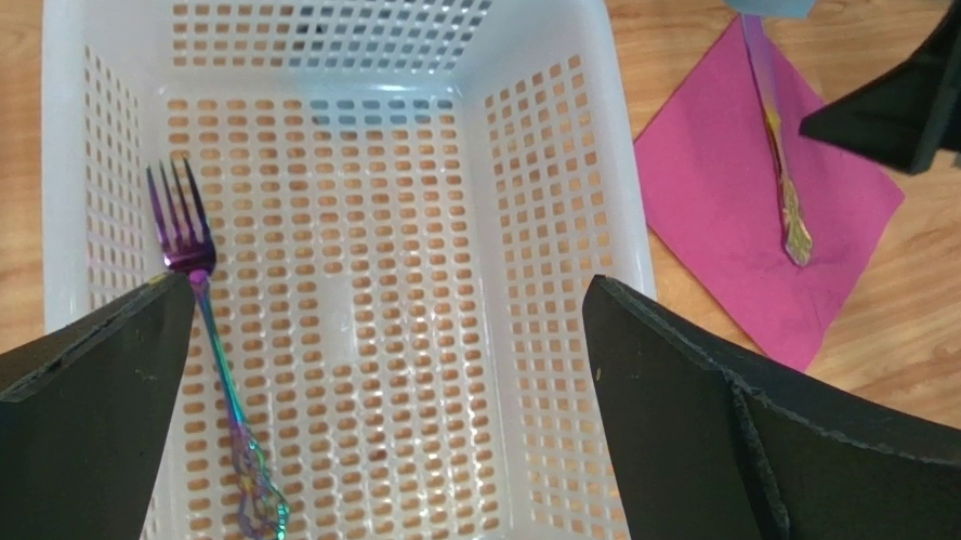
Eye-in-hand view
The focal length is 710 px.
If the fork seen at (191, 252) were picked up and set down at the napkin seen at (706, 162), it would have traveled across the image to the right.
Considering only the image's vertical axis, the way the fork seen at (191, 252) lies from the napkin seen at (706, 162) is down.
